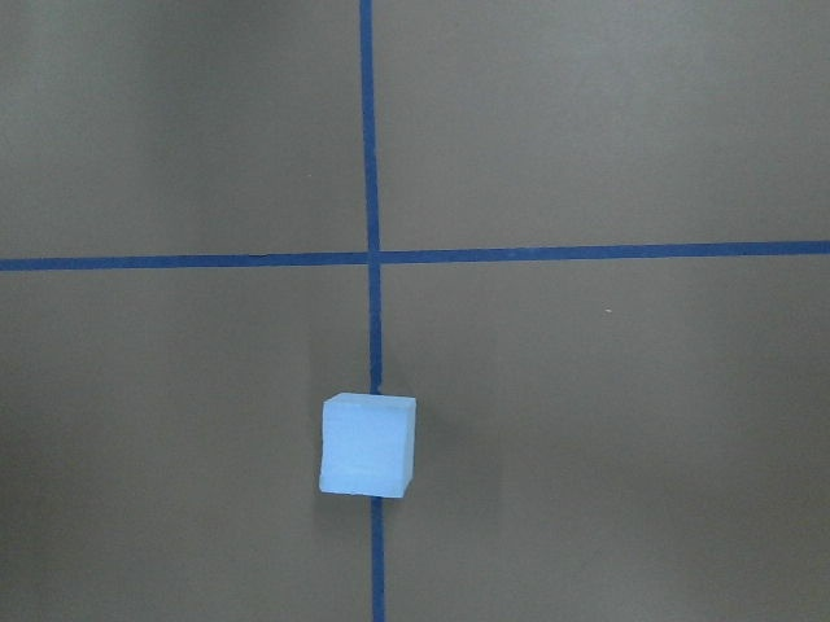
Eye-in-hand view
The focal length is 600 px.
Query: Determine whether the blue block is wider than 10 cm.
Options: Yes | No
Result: No
